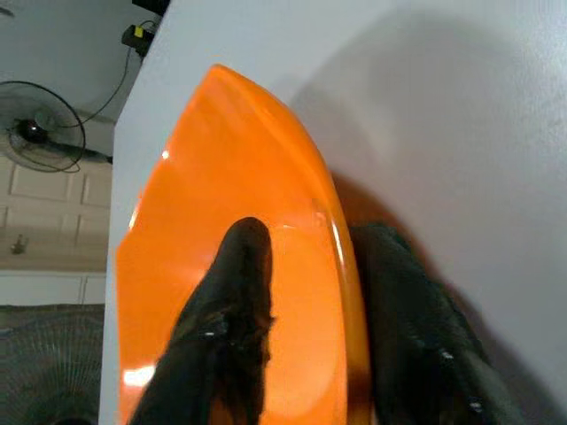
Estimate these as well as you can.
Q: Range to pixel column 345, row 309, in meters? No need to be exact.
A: 0.07 m
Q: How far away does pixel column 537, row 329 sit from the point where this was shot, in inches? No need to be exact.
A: 3 in
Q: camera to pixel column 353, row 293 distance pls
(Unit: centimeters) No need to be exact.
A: 7 cm
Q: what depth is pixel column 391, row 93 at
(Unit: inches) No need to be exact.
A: 5 in
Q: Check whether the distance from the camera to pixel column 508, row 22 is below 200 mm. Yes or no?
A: yes
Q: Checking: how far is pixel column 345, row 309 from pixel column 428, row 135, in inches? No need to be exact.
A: 3 in
